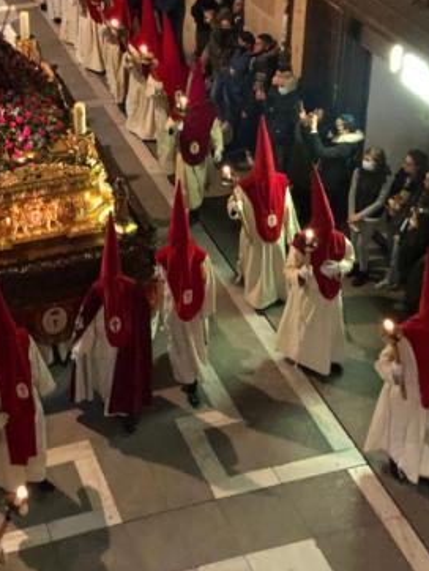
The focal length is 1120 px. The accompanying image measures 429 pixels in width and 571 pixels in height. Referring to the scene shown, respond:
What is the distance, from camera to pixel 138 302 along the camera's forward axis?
29.9 ft

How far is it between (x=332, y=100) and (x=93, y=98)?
12.6 ft

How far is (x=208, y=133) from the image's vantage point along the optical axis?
12.1m

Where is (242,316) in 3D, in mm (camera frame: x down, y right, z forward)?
(286, 258, 11030)

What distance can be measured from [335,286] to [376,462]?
1465mm

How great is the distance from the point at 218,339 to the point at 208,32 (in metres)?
5.00

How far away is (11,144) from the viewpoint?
1047cm

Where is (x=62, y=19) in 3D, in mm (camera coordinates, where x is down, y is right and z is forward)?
(-4055, -2310, 16634)

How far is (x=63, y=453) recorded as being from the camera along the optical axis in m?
9.39

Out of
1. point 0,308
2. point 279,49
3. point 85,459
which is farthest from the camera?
point 279,49

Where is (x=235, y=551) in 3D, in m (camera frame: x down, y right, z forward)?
(1.95, 0.14, 8.64)

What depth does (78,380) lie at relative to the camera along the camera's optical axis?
9672 mm

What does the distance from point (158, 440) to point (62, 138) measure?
10.1 feet

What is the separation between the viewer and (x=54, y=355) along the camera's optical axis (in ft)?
34.3

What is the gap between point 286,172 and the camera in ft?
39.4

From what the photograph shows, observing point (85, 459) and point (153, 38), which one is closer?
point (85, 459)

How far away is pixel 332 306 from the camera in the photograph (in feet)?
32.5

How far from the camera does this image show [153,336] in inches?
415

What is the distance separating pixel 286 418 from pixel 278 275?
5.56ft

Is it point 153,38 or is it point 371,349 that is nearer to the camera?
point 371,349

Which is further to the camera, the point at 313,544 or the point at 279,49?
the point at 279,49

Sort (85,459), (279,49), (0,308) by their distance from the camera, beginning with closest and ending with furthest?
(0,308)
(85,459)
(279,49)

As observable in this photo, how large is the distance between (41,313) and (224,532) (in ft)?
8.81
